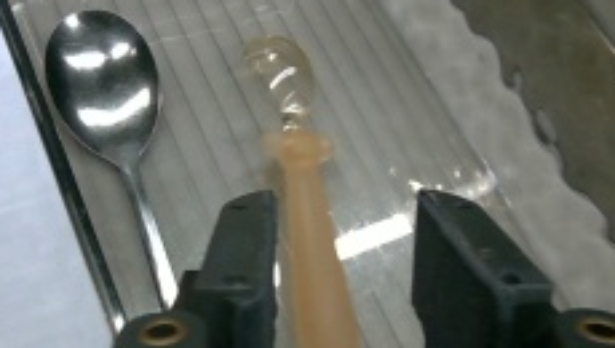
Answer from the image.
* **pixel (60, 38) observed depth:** 186 millimetres
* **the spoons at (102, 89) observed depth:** 183 millimetres
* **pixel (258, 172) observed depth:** 206 millimetres
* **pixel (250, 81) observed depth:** 224 millimetres
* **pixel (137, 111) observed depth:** 189 millimetres
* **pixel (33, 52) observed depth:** 208 millimetres
